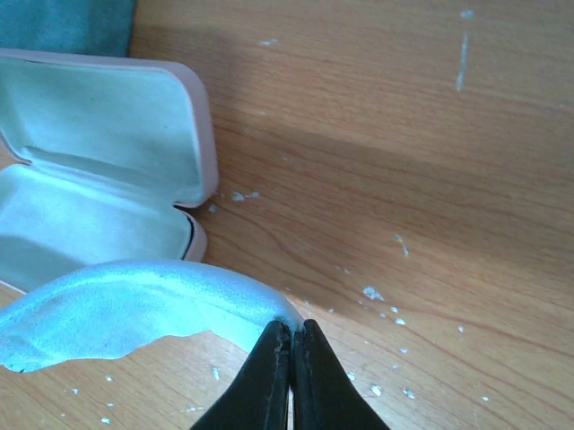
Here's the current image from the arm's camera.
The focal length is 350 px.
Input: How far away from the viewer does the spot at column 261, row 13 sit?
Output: 7.0in
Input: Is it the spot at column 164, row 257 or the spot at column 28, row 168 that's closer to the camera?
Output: the spot at column 164, row 257
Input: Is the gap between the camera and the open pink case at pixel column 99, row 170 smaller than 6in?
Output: no
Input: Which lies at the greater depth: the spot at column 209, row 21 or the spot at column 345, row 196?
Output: the spot at column 209, row 21
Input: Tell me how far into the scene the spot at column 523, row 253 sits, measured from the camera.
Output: 5.4in
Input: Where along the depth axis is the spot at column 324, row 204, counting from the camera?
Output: 6.5in
